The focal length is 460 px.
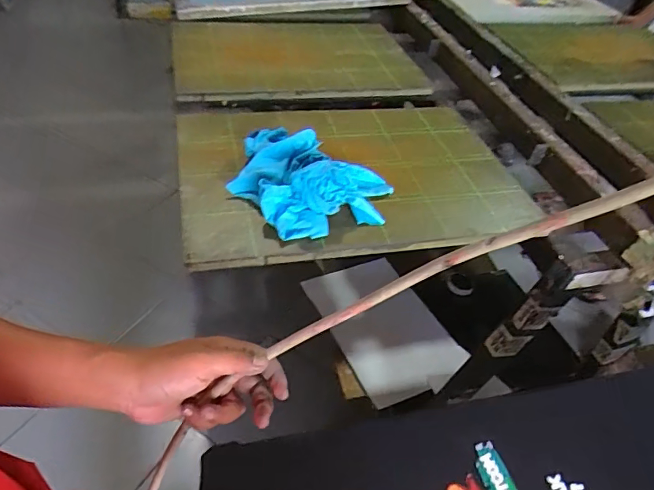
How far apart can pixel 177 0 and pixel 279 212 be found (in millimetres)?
899

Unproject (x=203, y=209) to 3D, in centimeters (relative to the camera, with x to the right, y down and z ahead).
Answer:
(-19.1, -5.5, 70.2)

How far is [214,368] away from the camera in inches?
14.05

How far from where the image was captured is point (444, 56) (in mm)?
1139

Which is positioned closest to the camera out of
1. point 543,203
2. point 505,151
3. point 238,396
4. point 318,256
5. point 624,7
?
point 238,396

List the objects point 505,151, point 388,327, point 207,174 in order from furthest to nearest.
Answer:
point 388,327
point 505,151
point 207,174

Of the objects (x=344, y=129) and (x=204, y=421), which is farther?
(x=344, y=129)

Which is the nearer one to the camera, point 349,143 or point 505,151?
point 349,143

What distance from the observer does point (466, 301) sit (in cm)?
146.7

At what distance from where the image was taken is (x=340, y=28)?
4.129ft

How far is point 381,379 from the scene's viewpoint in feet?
4.163

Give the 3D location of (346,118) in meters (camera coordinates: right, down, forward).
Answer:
(0.038, -0.255, 0.931)

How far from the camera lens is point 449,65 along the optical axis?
1.166 meters

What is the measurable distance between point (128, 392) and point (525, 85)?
3.218 ft

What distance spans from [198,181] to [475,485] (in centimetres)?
56.7

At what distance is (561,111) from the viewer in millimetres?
974

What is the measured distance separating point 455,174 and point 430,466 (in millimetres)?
525

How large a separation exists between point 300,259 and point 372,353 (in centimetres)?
72.5

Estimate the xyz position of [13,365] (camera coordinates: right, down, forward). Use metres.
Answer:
(-0.245, 0.094, 0.349)

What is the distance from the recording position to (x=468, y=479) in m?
0.474

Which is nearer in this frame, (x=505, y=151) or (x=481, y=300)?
(x=505, y=151)

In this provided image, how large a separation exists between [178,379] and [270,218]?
1.178 feet

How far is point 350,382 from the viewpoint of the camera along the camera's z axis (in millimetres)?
1248
